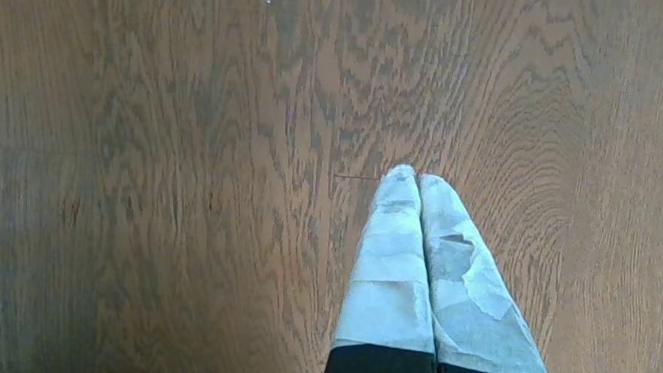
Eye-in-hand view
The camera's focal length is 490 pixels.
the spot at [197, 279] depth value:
570 mm
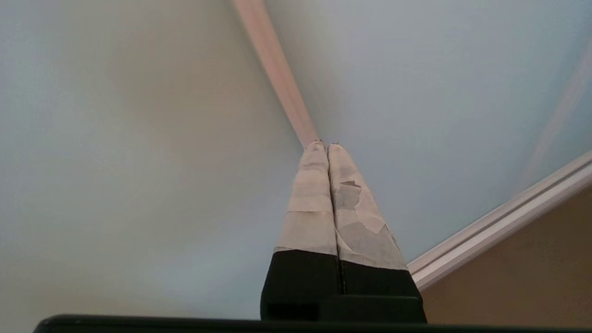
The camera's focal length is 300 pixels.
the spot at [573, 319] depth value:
721 mm
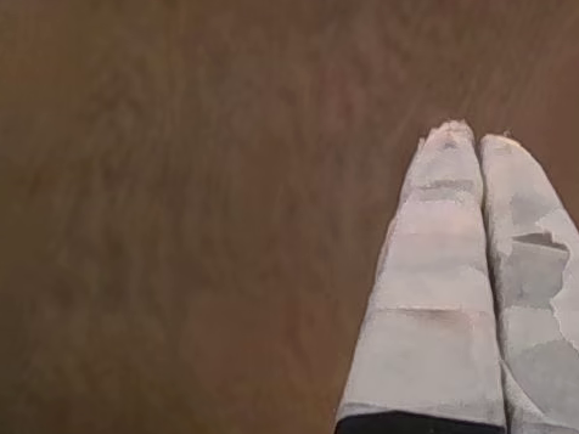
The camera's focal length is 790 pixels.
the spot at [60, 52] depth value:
776 mm
